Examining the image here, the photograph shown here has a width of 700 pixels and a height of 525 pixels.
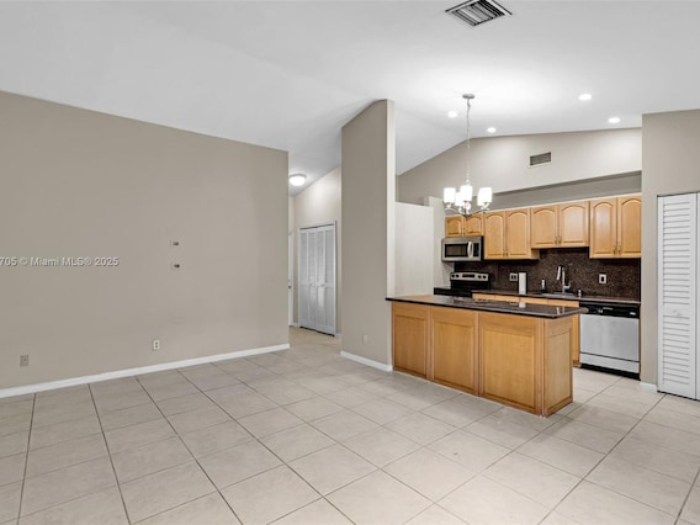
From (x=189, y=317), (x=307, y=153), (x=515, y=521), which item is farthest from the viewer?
(x=307, y=153)

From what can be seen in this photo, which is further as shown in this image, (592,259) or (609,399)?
(592,259)

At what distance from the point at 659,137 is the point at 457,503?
4210 mm

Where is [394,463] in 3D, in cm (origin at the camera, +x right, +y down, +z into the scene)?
(31, 140, 270)

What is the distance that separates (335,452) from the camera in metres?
2.86

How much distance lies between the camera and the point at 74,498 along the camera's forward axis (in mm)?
2349

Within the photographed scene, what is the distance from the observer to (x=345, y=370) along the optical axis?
16.6 ft

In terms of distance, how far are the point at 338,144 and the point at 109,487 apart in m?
5.37

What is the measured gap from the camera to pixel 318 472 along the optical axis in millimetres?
2600

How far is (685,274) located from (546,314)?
1775mm

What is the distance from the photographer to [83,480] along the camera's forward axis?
8.35 ft

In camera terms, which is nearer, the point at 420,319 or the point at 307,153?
the point at 420,319

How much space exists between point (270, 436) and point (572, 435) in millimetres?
2432

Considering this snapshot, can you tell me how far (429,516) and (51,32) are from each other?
4.74 metres

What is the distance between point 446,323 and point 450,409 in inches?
38.5

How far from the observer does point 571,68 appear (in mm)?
3576

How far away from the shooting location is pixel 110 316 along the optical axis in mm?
4694

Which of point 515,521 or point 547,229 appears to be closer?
point 515,521

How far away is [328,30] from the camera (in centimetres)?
345

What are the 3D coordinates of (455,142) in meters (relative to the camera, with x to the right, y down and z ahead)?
(1.80, -2.05, 6.65)

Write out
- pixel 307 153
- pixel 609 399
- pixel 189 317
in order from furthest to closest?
pixel 307 153 > pixel 189 317 > pixel 609 399

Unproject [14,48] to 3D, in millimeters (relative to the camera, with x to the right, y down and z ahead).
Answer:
(-3022, -1925, 3554)

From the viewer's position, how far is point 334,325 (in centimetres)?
727
